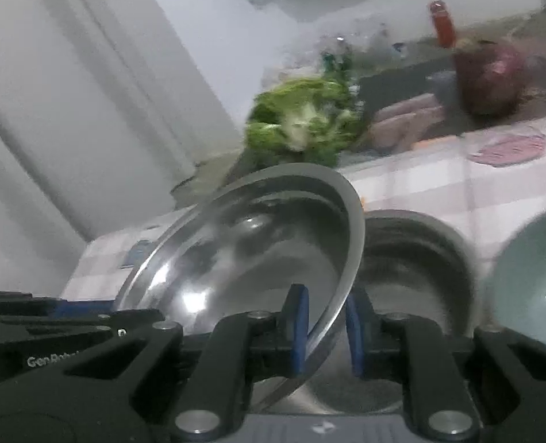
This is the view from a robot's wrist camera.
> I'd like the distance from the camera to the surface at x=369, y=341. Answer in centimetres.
9.4
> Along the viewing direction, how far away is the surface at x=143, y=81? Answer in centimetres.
165.3
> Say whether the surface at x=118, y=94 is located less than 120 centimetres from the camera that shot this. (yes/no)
No
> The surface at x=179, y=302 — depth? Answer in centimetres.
23.0
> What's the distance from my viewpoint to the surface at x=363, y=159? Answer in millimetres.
534
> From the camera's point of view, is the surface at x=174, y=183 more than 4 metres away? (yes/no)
No
